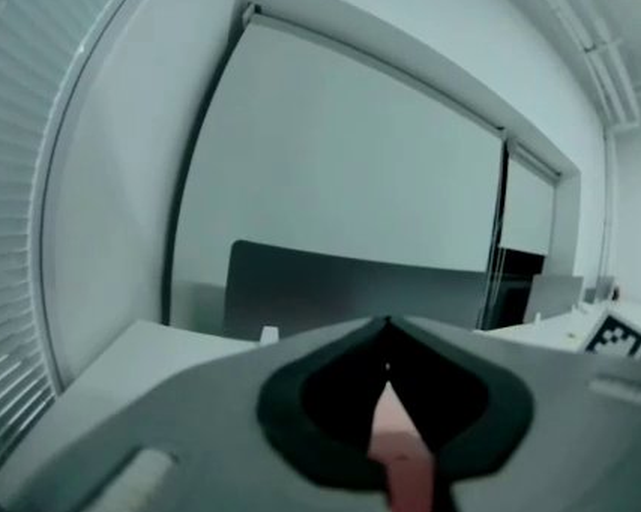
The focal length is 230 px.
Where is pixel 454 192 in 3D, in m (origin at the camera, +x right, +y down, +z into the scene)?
(0.560, -0.255, 0.818)

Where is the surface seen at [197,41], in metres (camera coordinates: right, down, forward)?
(-0.362, -0.525, 0.417)

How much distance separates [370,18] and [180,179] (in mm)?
827

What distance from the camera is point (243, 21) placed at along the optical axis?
0.54 metres

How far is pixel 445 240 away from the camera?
33.46 inches

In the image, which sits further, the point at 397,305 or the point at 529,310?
the point at 529,310

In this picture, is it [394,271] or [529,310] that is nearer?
[394,271]

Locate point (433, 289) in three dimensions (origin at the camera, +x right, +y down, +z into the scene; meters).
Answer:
(0.338, 0.113, 0.647)

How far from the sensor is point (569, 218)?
97.8 centimetres

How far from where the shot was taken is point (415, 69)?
2.179 feet

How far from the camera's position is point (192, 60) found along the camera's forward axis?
45.1 centimetres

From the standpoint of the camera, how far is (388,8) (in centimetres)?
46.4

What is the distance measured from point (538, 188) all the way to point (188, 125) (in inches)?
71.55

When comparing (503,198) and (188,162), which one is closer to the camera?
(188,162)

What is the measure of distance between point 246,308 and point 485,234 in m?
1.04

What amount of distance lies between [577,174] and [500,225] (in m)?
0.92

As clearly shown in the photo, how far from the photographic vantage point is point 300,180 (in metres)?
0.69

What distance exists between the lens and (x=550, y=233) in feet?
3.52

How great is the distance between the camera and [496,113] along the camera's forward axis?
725mm

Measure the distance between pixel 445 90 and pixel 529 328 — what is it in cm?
117.3

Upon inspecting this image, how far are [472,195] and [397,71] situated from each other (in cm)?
64.3
